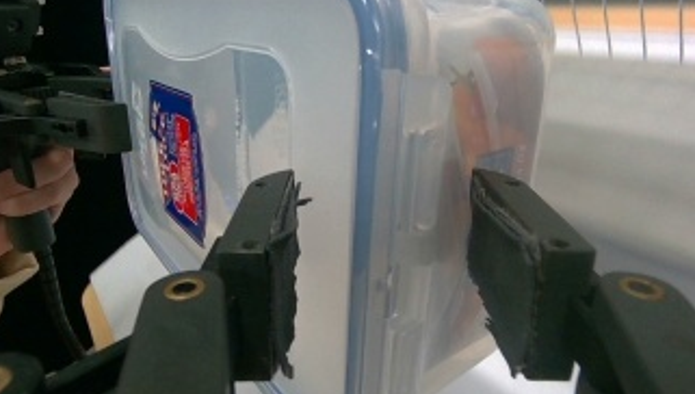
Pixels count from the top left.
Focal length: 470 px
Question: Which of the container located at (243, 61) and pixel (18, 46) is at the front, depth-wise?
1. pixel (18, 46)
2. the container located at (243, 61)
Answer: 2

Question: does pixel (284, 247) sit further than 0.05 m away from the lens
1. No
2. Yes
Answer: 2

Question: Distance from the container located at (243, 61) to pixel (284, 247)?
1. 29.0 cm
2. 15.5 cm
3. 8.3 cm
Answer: 3

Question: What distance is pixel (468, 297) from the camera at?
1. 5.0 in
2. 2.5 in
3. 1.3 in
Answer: 1

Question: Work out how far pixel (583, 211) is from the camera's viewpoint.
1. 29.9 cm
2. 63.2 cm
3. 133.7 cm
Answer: 1

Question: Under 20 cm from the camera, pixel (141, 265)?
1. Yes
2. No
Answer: 2

